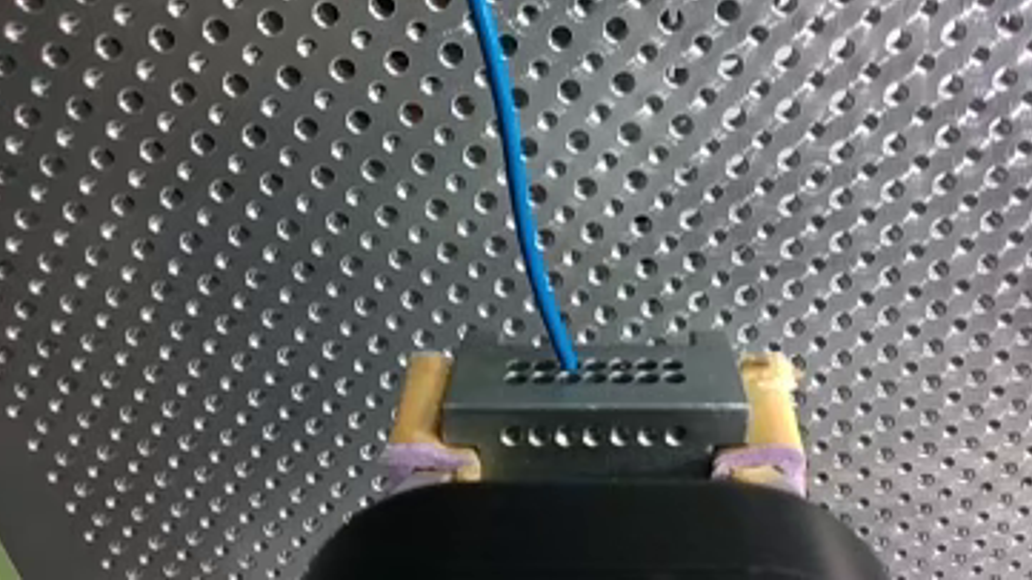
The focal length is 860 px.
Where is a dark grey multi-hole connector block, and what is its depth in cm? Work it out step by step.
Pixel: (636, 415)
Opposite edges: (444, 407), (747, 407)
Size in pixels = 747 − 444 = 303 px
Physical size ≈ 3.9 cm
Distance = focal length × physical size ÷ size in pixels = 860 × 3.9 ÷ 303 = 11.1 cm
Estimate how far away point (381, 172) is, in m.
0.338
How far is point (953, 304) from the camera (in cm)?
36.8
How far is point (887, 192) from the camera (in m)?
0.344
